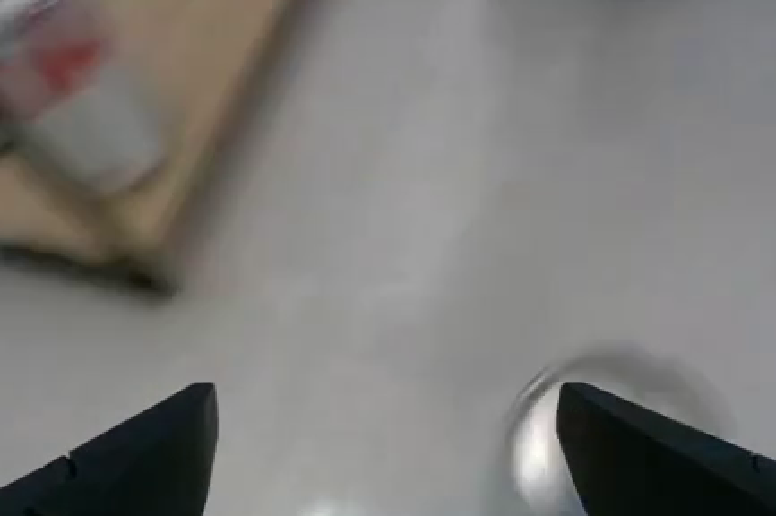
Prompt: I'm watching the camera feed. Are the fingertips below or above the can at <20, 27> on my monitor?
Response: below

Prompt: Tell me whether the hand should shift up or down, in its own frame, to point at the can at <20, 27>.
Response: up

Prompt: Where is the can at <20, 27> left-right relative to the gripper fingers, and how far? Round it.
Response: 14 cm to the left

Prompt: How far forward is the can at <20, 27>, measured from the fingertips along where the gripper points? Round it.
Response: 16 cm

